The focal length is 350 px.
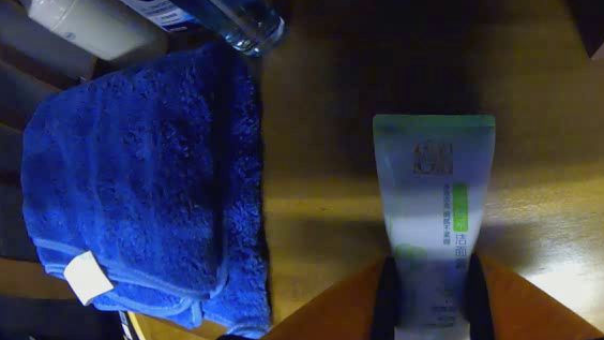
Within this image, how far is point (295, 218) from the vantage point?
195 mm

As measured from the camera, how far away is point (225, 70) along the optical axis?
0.180 m

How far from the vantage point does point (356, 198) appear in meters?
0.181

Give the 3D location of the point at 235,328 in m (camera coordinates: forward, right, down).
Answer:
(0.176, -0.046, 0.100)

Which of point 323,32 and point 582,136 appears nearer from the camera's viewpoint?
point 582,136

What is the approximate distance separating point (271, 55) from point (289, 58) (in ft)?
0.048

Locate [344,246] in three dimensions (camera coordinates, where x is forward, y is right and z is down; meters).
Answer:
(0.182, 0.020, 0.046)

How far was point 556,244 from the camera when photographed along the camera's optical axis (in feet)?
0.444

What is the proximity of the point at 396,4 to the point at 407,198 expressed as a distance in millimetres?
139

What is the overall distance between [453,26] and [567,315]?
0.174 metres

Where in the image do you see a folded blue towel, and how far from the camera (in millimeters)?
(154, 186), 158 millimeters

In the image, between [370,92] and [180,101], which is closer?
[180,101]

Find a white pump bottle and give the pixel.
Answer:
[69, 4]

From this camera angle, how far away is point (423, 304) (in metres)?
0.124

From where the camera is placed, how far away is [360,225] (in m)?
0.179

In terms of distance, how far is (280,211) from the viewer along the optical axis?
0.654ft

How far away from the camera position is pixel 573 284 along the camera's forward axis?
0.129 meters

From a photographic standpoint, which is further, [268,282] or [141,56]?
[141,56]

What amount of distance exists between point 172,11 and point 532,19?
0.228 metres
